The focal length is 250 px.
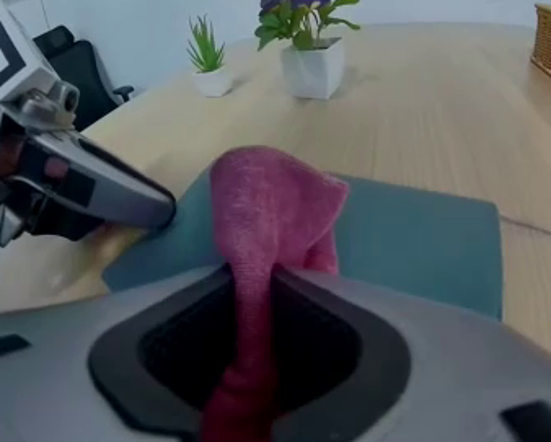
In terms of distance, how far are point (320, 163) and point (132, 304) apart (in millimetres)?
179

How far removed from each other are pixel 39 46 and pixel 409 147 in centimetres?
198.1

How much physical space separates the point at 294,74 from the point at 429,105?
0.17 metres

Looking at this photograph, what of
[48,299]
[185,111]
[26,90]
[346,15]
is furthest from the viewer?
[346,15]

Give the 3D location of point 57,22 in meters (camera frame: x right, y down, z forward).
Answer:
(-1.511, -1.241, 0.914)

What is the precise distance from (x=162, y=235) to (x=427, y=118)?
0.28m

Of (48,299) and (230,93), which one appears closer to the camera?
(48,299)

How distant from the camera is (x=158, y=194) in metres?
0.16

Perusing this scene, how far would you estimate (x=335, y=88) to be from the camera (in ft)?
0.95

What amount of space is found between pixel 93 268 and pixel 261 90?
33.0cm

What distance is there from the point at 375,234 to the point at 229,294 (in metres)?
0.09

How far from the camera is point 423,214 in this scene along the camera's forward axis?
5.63 inches

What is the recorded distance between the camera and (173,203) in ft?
0.57

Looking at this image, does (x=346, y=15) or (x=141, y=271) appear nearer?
(x=141, y=271)

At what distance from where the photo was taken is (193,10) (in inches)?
29.51

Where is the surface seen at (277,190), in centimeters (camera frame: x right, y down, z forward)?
(0.1, -1.4, 11.6)

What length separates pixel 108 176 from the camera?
0.428 ft

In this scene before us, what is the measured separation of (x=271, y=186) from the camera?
0.375ft

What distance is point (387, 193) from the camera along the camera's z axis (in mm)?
159

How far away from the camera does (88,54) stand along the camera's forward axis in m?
1.07

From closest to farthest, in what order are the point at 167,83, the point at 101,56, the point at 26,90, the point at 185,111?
the point at 26,90, the point at 185,111, the point at 167,83, the point at 101,56

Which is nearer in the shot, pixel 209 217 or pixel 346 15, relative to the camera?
pixel 209 217

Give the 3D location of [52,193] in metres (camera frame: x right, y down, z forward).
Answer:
(-0.132, -0.007, 0.115)
